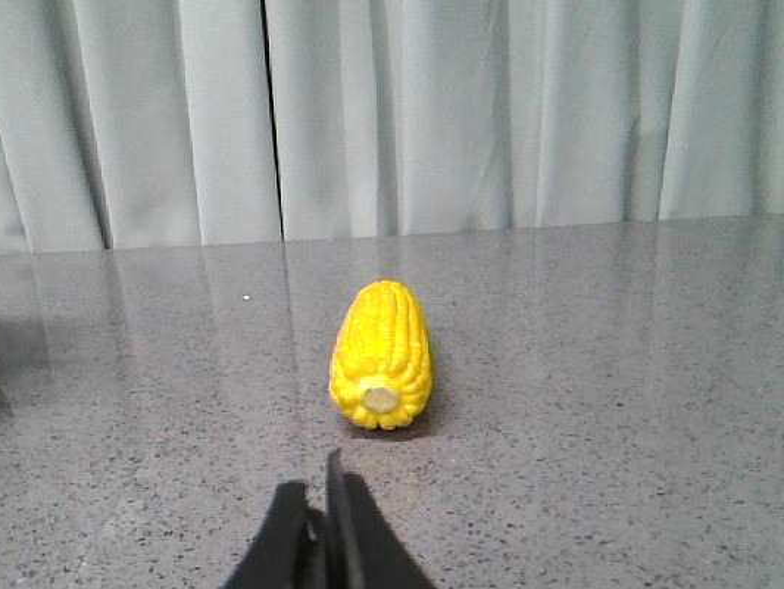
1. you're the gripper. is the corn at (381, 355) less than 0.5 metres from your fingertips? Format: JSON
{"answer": true}
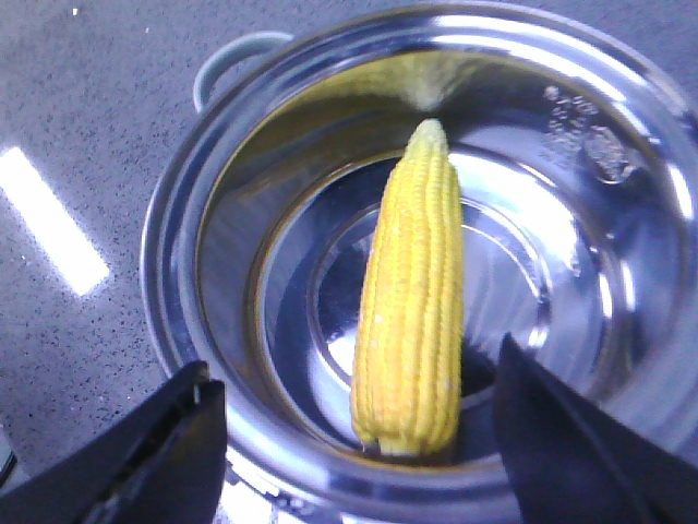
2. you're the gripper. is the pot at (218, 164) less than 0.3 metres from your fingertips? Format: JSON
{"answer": true}
